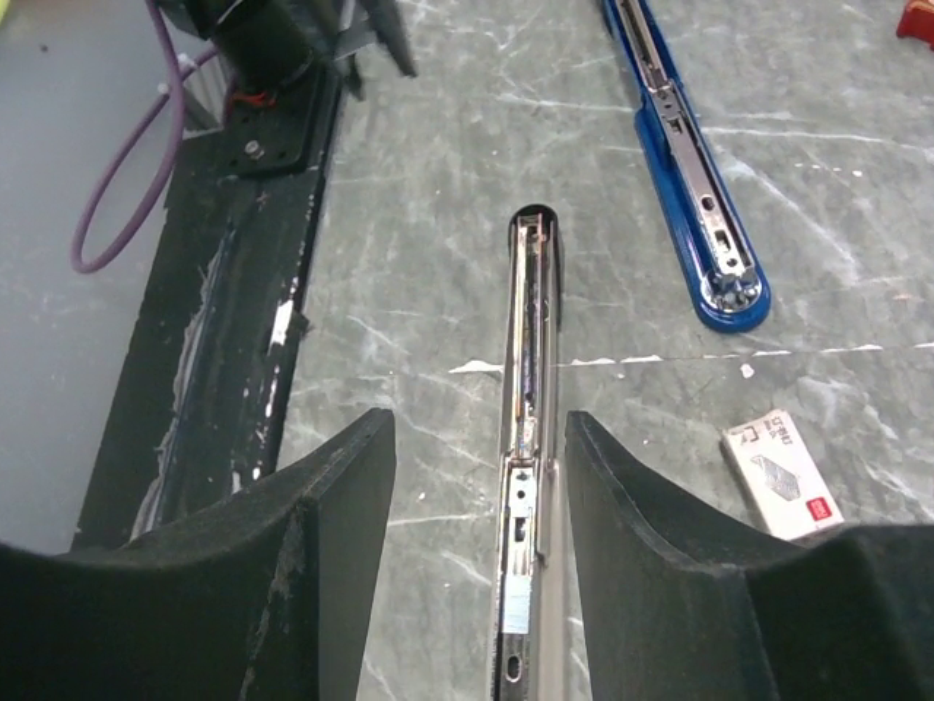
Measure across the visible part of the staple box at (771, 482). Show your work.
Physical span: about 3.2 cm
Edge pixels: (747, 496), (813, 461)
Span in the image = sqrt((813 - 747)^2 + (496 - 461)^2) = 75 px
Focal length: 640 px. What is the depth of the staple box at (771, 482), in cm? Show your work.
Distance = focal length * physical span / span in the image = 640 * 3.2 / 75 = 27.3 cm
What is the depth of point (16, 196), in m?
0.52
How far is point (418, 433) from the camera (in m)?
0.34
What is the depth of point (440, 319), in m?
0.37
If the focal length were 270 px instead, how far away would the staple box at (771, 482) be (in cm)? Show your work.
Distance = focal length * physical span / span in the image = 270 * 3.2 / 75 = 11.5 cm
